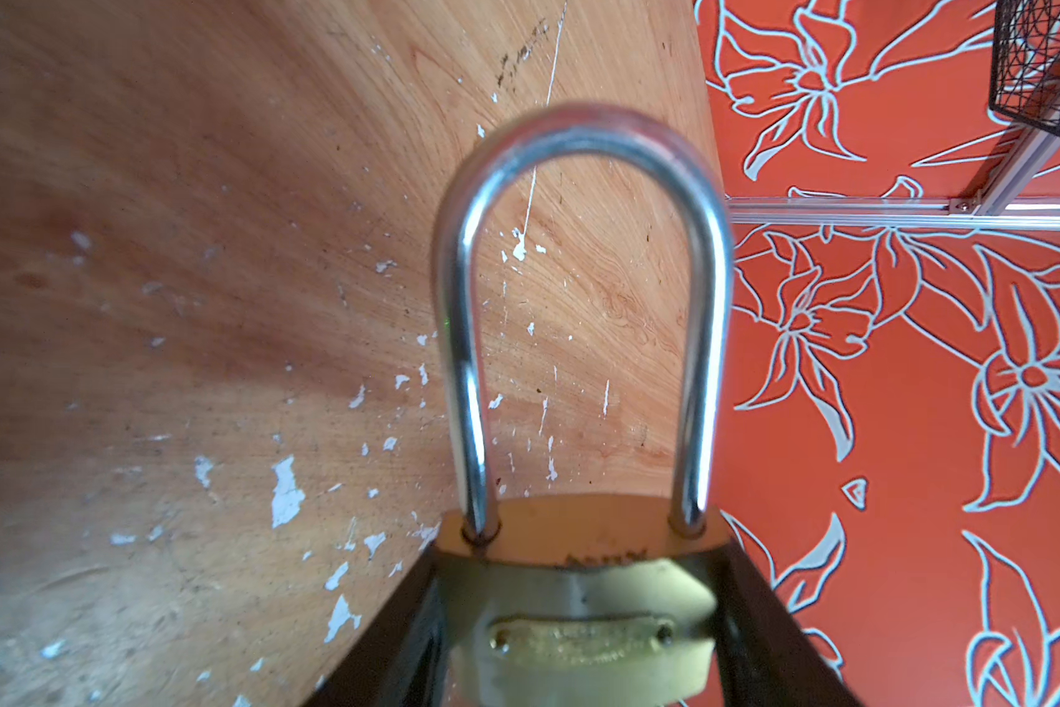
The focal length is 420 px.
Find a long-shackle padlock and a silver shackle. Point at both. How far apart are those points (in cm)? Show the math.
Long-shackle padlock: pixel (574, 588), depth ≈ 7.1 cm
Silver shackle: pixel (570, 128), depth ≈ 5.7 cm
Offset in the image plane ≈ 6.7 cm
Depth offset = 7.1 - 5.7 = 1.4 cm
Distance = sqrt(offset in the image plane^2 + depth offset^2) = sqrt(6.7^2 + 1.4^2) = 6.8 cm
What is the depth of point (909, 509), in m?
0.610
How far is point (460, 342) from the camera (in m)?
0.068
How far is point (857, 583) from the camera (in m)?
0.610
